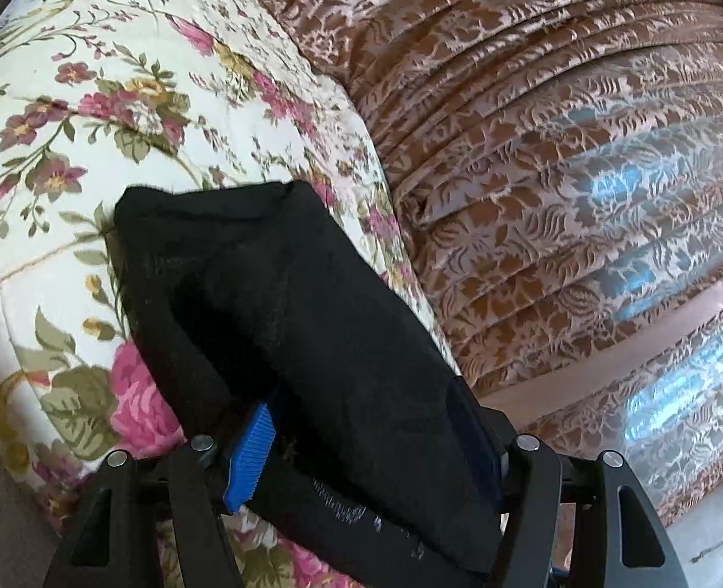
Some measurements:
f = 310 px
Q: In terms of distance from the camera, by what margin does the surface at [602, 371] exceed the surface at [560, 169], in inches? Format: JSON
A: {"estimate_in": 3.0}
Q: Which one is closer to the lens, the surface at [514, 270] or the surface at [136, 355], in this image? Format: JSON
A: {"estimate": "surface at [136, 355]"}
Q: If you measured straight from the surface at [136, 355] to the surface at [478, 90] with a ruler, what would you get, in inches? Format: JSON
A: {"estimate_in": 23.2}
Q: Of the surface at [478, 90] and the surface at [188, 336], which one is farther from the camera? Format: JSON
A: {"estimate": "surface at [478, 90]"}
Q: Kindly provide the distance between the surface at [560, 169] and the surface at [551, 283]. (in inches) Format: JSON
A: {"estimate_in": 8.8}
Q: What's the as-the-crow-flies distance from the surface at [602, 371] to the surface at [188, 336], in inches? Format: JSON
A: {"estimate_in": 29.5}
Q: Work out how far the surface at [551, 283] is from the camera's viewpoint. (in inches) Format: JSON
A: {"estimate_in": 21.1}
